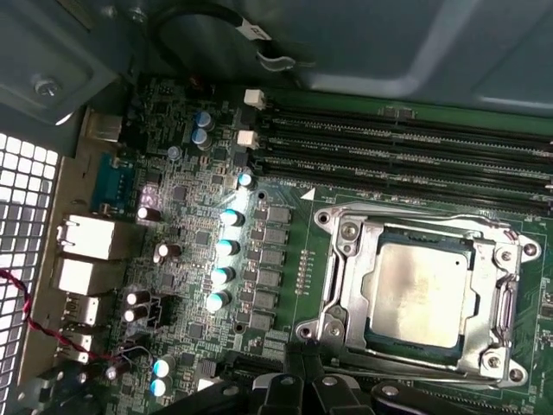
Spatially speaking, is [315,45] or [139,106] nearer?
[315,45]

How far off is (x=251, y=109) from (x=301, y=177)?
0.04 meters

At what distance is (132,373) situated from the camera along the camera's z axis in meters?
0.17

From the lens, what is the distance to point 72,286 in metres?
0.15

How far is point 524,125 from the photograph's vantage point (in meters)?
0.16

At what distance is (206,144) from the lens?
17.6 cm

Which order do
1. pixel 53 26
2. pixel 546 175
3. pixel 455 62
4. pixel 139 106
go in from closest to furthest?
1. pixel 53 26
2. pixel 455 62
3. pixel 546 175
4. pixel 139 106

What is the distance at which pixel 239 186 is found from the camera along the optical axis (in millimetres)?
174

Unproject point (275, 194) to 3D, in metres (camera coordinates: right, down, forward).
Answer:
(0.000, -0.009, 0.172)

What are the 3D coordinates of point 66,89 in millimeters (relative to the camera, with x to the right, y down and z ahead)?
(-76, -45, 123)

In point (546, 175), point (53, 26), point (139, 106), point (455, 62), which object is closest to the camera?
point (53, 26)

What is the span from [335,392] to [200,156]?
128 mm

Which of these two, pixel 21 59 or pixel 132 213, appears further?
pixel 132 213

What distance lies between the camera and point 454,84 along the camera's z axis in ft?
0.48

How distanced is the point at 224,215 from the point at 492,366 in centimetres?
13.7

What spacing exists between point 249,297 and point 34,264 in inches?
3.71

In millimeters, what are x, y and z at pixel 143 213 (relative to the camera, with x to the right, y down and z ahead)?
(-65, 1, 167)

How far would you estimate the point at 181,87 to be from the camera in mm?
184

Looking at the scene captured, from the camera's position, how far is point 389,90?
165 millimetres

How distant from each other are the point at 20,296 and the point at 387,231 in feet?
0.53

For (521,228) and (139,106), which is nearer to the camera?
(521,228)

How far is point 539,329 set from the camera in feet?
0.50

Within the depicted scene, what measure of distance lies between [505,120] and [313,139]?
0.09 m
